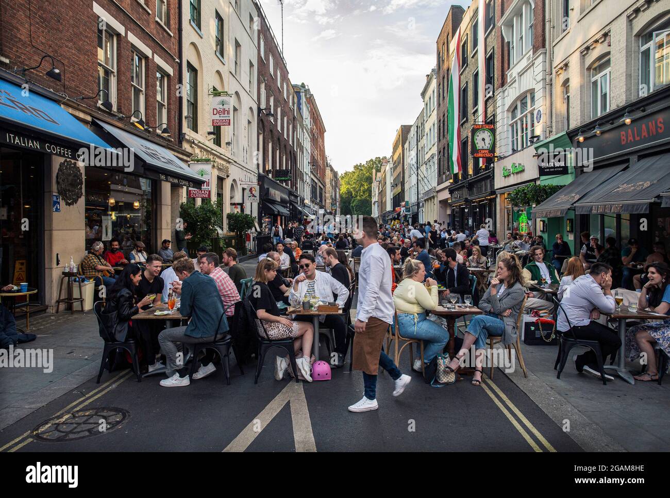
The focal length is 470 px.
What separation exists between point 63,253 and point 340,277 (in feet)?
21.8

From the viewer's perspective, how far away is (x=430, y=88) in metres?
50.0

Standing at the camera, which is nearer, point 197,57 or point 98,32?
point 98,32

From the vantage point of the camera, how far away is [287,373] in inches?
251

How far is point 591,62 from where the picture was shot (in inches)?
594

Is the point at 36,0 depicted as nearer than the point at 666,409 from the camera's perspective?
No

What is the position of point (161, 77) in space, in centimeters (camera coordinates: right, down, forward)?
(-621, -614, 1670)

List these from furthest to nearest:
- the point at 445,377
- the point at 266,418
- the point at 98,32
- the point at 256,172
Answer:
the point at 256,172, the point at 98,32, the point at 445,377, the point at 266,418

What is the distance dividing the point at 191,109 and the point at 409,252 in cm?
1129

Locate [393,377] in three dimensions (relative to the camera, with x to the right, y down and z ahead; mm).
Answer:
(681, 1492, 5434)

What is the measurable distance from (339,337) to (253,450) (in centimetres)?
295

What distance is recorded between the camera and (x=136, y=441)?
4332 mm

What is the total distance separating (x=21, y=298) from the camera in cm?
963

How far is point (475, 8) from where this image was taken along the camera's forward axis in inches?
1182

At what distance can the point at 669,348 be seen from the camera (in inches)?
234

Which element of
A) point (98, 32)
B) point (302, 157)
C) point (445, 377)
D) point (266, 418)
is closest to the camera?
point (266, 418)

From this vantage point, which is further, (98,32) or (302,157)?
(302,157)

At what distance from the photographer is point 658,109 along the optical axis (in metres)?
11.4

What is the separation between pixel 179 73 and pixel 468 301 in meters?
14.9

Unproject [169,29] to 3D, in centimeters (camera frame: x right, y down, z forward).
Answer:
(-597, -790, 1680)

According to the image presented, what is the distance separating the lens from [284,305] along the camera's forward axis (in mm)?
7750

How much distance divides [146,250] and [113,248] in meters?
3.91

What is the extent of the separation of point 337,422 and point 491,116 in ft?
84.9
